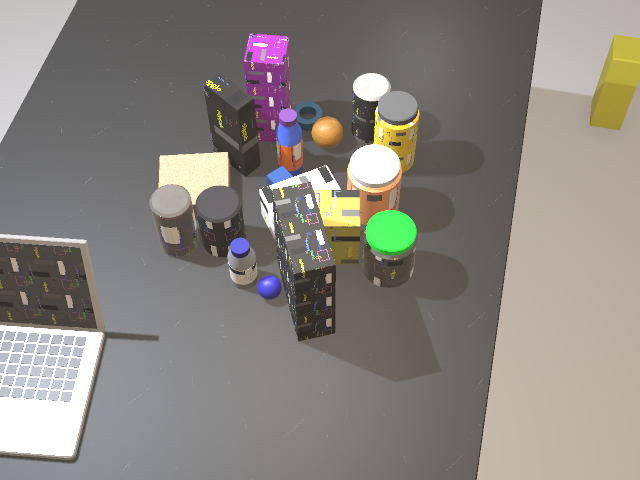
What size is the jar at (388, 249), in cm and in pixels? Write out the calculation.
Actual size ≈ 13.0 cm
Opposite edges: (385, 287), (393, 210)
Size in pixels = √((393 − 385)² + (287 − 210)²) = 77 px
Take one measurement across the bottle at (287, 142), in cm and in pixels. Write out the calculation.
Actual size ≈ 4.3 cm
Opposite edges: (276, 142), (301, 142)
Size in pixels = 301 − 276 = 25 px
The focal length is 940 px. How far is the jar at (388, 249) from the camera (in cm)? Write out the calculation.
Distance = focal length × actual size ÷ size in pixels = 940 × 13.0 ÷ 77 = 158.7 cm
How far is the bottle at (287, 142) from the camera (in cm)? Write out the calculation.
Distance = focal length × actual size ÷ size in pixels = 940 × 4.3 ÷ 25 = 161.7 cm
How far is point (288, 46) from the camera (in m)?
1.58
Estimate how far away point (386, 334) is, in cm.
148.8
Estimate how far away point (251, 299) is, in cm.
152.6
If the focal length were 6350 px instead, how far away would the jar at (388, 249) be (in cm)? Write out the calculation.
Distance = focal length × actual size ÷ size in pixels = 6350 × 13.0 ÷ 77 = 1072.1 cm
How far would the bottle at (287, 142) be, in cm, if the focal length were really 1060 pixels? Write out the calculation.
Distance = focal length × actual size ÷ size in pixels = 1060 × 4.3 ÷ 25 = 182.3 cm
